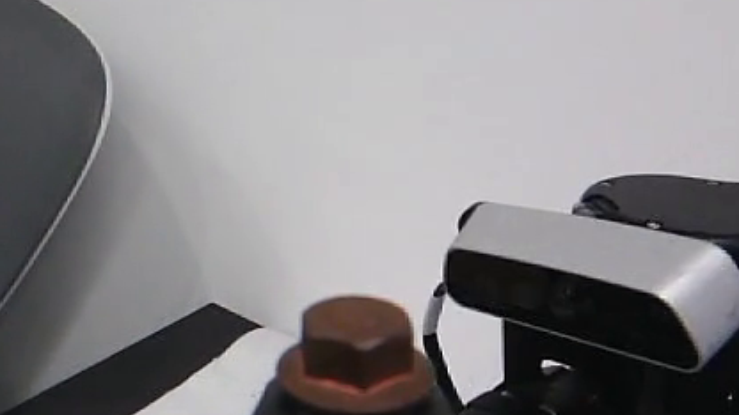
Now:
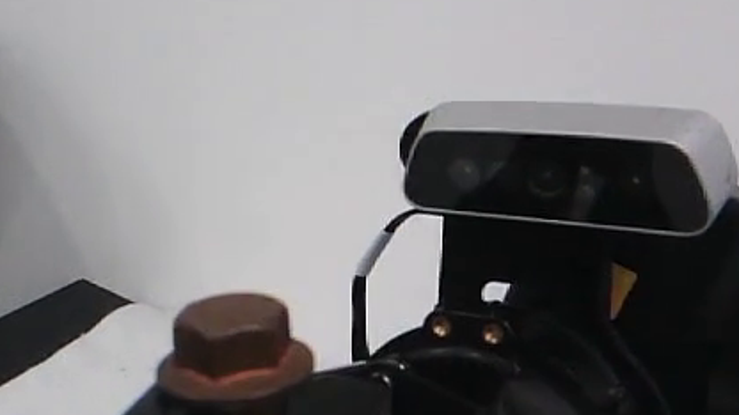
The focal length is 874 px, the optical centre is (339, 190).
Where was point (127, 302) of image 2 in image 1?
[255, 326]
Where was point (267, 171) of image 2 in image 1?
[391, 197]
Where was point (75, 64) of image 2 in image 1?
[204, 95]
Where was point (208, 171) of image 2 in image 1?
[332, 197]
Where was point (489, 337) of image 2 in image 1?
moved
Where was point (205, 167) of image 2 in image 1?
[329, 193]
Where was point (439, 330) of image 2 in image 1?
moved
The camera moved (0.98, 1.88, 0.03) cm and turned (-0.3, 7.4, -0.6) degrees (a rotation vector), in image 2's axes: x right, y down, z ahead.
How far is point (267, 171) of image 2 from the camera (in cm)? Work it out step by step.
Same point in image 1: (391, 197)
Lens distortion: small
Corrected for the turn = (391, 197) rotated by (0.3, -7.4, 0.6) degrees = (278, 192)
Disparity in y = 192 - 171 = 21 px
Pixels from centre = 192 - 190 = 2 px
Depth = (focal length * move down - pixels from centre * move ahead) / disparity = (874 * 1.88 - 2 * 0.03) / 21 = (1643.12 - 0.06) / 21 = 1643.06 / 21 = 78.2 cm
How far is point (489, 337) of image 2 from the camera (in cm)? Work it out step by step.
Same point in image 1: it moved, so can't triangulate
Depth by eye: about 19.7 cm
